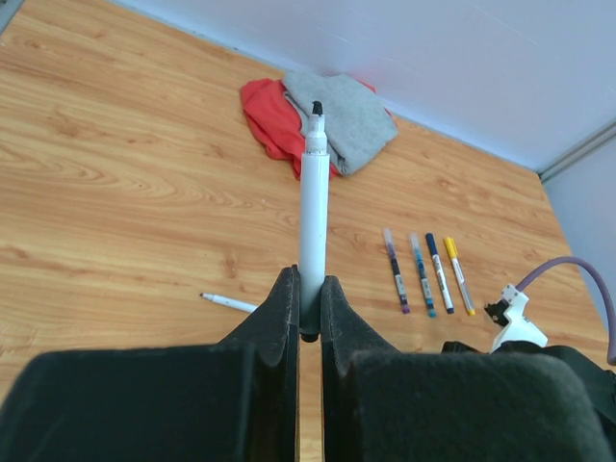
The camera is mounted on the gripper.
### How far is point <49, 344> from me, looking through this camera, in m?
About 0.342 meters from the camera.

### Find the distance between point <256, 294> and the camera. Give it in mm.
I'd estimate 459 millimeters.

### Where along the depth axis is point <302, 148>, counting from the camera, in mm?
Maybe 579 millimeters.

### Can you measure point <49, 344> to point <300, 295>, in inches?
About 13.4 inches apart.

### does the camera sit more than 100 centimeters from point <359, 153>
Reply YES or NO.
NO.

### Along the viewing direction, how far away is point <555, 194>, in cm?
Roughly 98.1 centimeters from the viewpoint.

